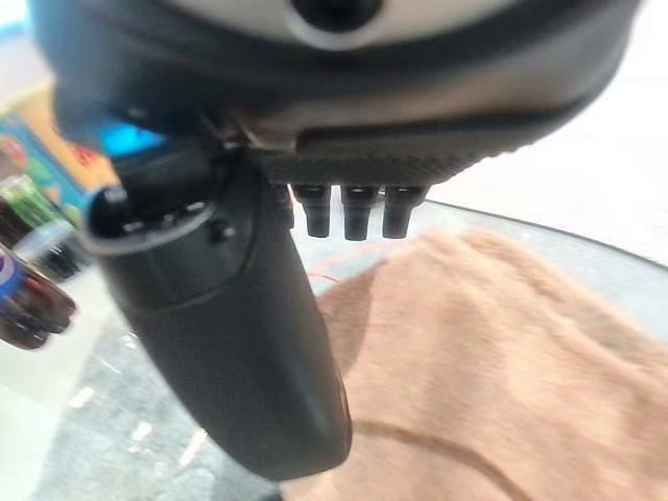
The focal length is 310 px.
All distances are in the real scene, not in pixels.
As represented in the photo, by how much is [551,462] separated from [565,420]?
2.2 cm

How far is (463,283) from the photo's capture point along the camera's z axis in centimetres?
20.9

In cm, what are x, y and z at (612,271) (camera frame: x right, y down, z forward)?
(17.8, 0.7, 20.0)

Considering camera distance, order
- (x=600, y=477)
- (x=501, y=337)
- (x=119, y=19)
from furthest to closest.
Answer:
(x=501, y=337), (x=600, y=477), (x=119, y=19)

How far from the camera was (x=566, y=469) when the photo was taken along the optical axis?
0.128 metres

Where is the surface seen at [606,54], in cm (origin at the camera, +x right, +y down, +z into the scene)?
(4.1, -3.1, 4.7)

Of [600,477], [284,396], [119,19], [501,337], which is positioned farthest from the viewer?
[501,337]

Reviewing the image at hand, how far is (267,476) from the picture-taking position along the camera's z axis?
7.4cm

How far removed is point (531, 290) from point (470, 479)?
12.3 cm

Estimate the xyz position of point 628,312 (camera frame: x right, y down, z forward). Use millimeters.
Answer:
(168, 30, 177)

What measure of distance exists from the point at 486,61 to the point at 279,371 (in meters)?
0.060

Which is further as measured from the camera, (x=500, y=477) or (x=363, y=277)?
(x=363, y=277)

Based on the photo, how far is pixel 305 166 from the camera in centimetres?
7.0

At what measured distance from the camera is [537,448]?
136 mm

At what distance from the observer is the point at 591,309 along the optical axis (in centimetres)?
18.4

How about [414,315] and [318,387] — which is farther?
[414,315]

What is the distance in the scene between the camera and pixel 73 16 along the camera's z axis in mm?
37

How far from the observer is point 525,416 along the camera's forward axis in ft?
0.479

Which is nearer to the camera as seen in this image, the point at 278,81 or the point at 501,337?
the point at 278,81

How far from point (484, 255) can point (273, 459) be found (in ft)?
0.672

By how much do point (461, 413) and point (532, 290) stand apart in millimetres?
101

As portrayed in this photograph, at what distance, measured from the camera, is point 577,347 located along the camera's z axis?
0.546ft
